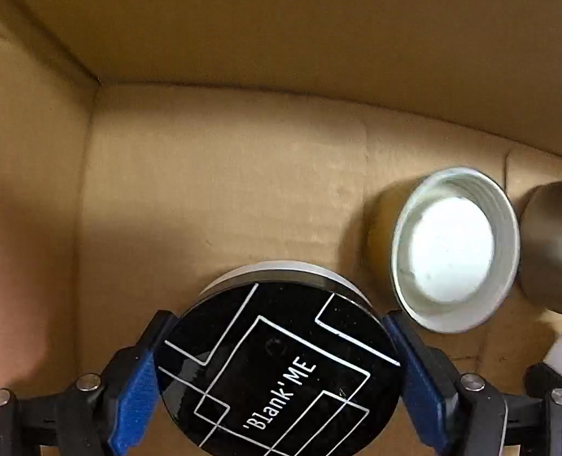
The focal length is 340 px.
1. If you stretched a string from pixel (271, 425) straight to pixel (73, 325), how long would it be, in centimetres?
10.4 cm
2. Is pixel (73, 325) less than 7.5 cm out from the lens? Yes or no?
no
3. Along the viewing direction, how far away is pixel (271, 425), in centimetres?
9.1 cm
